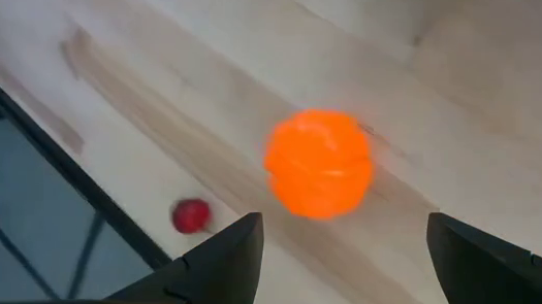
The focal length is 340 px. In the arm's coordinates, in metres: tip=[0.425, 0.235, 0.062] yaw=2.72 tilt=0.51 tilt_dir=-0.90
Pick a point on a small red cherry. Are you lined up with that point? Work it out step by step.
Small red cherry: pixel (190, 216)
Spot straight below the gripper: (402, 192)
Error right in the image ~ -0.122 m
Error up in the image ~ -0.022 m
Image right, in the arm's axes = (cos(yaw), sin(yaw)) = (cos(2.72), sin(2.72)) = (-0.912, 0.409)
Image up, in the arm's axes = (-sin(yaw), cos(yaw)) = (-0.409, -0.912)
Move = error right * image right + error up * image up = -0.122 * (-0.912, 0.409) + (-0.022) * (-0.409, -0.912) = (0.120, -0.030) m
Goal = tip + move = (0.425, 0.235) + (0.120, -0.030) = (0.545, 0.205) m
Length of the move = sqrt(0.120**2 + (-0.030)**2) = 0.124 m
Lined up (within 0.02 m)? 0.124 >= 0.02, so no
